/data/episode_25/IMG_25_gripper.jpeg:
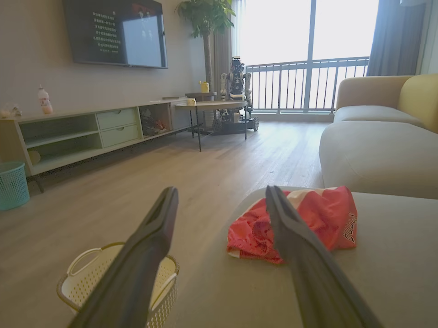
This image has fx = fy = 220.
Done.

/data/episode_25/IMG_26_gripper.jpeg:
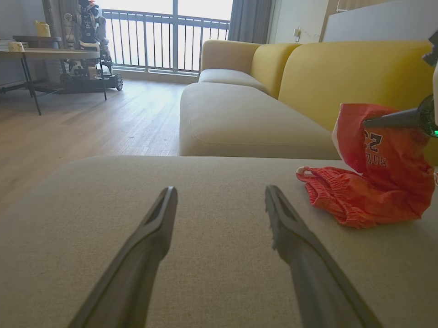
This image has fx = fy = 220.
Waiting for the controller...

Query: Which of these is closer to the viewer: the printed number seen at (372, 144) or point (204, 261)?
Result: Point (204, 261)
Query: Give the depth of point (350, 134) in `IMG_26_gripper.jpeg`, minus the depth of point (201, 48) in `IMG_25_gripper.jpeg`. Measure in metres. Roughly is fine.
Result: -3.4 m
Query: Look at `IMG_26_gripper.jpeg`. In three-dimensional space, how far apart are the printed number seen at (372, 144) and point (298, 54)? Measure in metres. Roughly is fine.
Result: 1.3 m
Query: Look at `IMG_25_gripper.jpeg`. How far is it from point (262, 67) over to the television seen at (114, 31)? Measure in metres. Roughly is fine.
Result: 2.8 m
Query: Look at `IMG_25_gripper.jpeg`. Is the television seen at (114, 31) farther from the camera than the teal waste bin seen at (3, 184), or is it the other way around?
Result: The television
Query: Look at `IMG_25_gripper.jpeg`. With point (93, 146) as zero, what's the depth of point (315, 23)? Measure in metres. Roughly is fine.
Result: 1.7 m
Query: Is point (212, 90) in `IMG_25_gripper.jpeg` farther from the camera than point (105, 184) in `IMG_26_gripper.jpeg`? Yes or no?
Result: Yes
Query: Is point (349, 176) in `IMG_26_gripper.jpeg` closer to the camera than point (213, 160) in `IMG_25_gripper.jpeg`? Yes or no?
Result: Yes
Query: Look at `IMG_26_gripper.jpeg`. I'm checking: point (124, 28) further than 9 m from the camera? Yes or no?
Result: No
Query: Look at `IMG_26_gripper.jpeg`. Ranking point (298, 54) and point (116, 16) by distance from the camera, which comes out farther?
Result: Point (116, 16)
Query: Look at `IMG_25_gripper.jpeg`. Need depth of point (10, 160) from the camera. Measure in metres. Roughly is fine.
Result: 1.5 m
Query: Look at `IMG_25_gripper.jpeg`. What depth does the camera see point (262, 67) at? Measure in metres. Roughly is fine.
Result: 4.2 m
